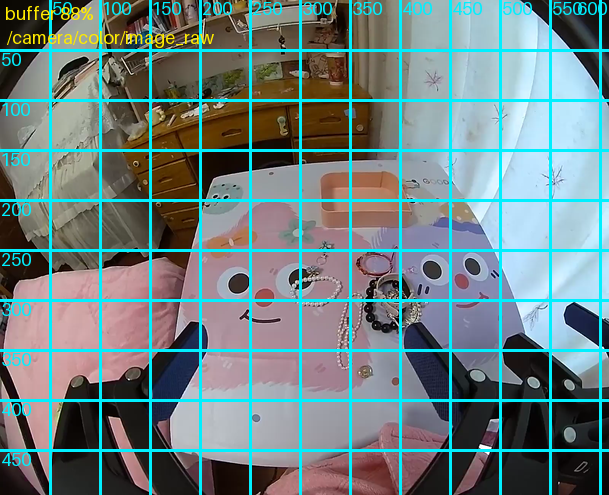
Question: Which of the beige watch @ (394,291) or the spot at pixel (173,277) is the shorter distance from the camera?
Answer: The beige watch @ (394,291)

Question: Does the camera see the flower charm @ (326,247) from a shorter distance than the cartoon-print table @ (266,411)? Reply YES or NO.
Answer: NO

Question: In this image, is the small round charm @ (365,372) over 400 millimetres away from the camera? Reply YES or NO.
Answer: NO

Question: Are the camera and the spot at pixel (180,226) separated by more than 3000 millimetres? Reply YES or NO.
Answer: NO

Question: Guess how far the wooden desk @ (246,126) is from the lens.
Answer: Approx. 841 millimetres

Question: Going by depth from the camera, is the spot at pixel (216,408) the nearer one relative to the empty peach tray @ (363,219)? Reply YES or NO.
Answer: YES

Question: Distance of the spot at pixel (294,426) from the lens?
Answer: Approx. 273 millimetres

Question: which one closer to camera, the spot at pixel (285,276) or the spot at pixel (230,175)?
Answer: The spot at pixel (285,276)

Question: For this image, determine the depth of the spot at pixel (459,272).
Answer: Approx. 381 millimetres

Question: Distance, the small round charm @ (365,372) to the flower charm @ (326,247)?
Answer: Approx. 235 millimetres

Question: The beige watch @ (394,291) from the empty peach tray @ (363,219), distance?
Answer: Approx. 157 millimetres

